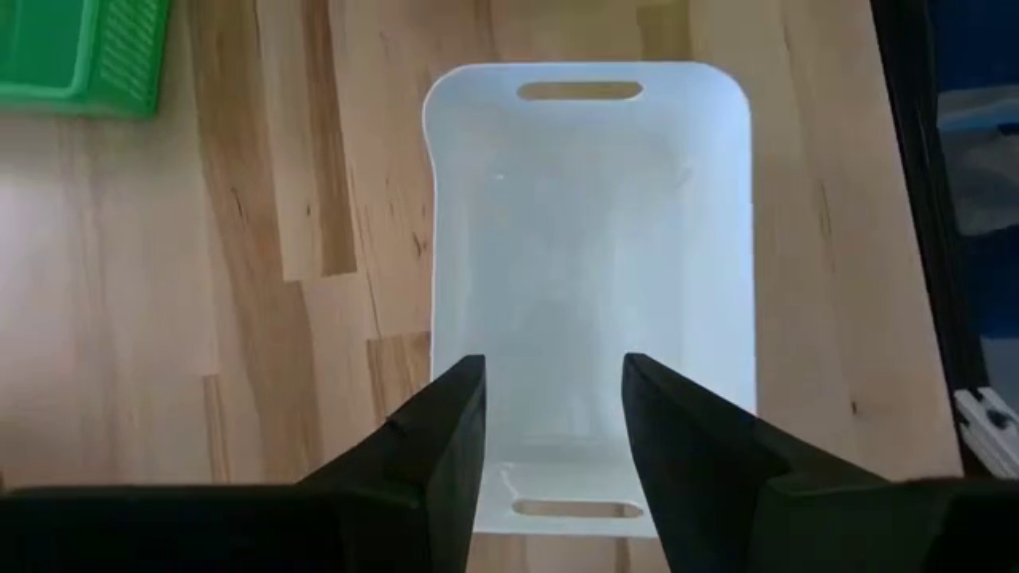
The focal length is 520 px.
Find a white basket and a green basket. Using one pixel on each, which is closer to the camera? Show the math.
White basket: at (596, 212), depth: about 30.1 cm
Green basket: at (101, 81), depth: about 26.6 cm
Comparison: 26.6 < 30.1
Closer: green basket
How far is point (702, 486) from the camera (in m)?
0.072
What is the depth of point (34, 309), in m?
0.315
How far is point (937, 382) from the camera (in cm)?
29.0
